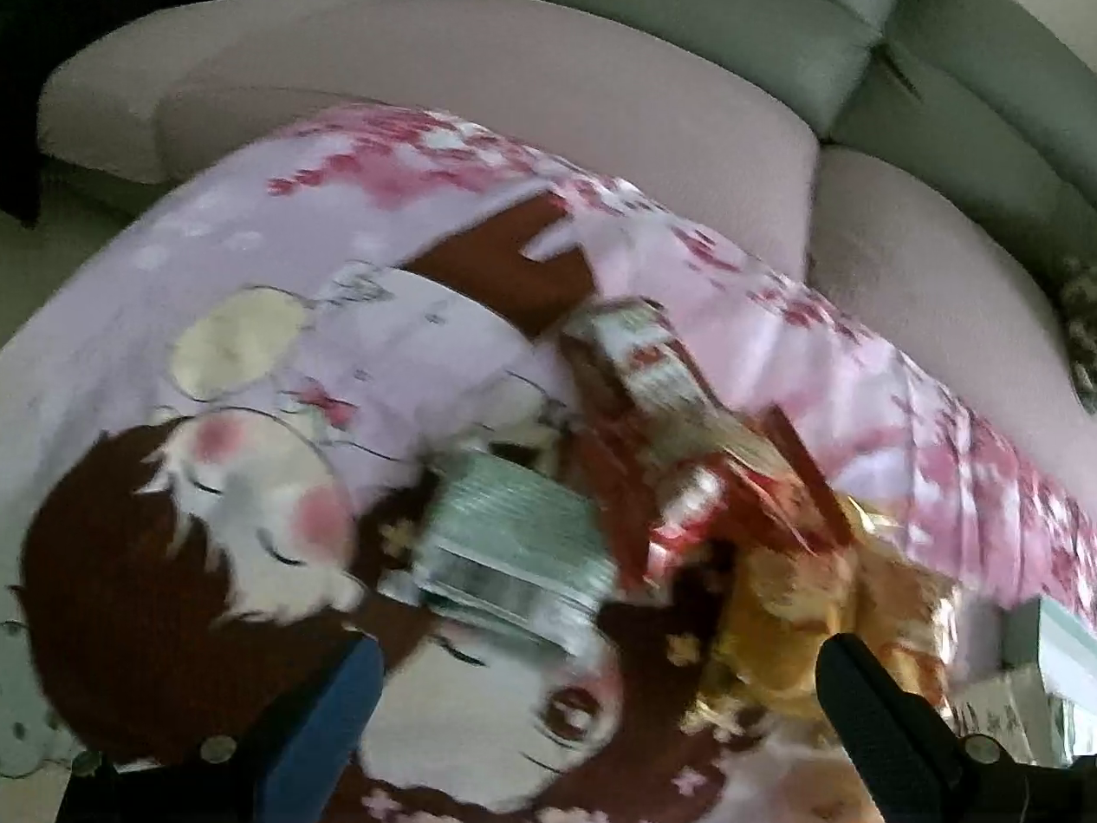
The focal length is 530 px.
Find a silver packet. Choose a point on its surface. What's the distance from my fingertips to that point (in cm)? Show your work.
Where the fingertips would meet: at (594, 626), depth ≈ 13.1 cm
Silver packet: at (510, 558), depth ≈ 15.9 cm
Ahead = object depth - fingertip depth = 15.9 - 13.1 = 2.8 cm
Right of the fingertips ≈ -2.5 cm
Down from the fingertips ≈ -1.3 cm
Straight-line distance = √(ahead² + right² + down²) = √(2.8² + (-2.5)² + (-1.3)²) = 4.0 cm
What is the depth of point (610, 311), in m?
0.211
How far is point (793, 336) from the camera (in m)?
0.282
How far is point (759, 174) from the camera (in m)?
0.433
